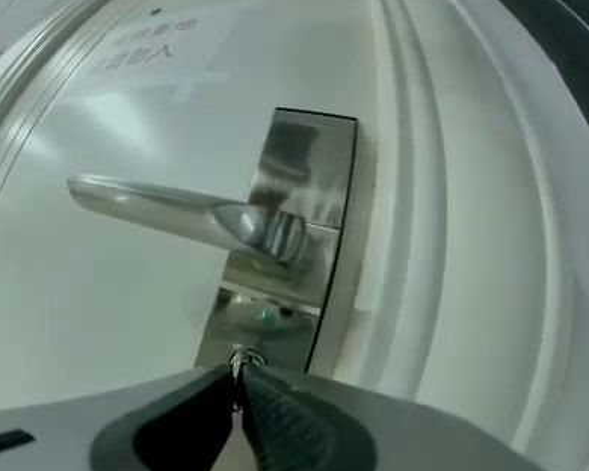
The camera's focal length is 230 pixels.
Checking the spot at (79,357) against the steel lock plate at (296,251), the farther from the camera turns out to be the spot at (79,357).
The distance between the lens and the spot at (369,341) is 4.2 in.
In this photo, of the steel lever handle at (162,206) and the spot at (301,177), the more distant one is the spot at (301,177).
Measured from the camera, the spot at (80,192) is 3.5 in away.
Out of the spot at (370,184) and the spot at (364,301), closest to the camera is the spot at (364,301).
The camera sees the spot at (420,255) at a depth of 4.6 in.
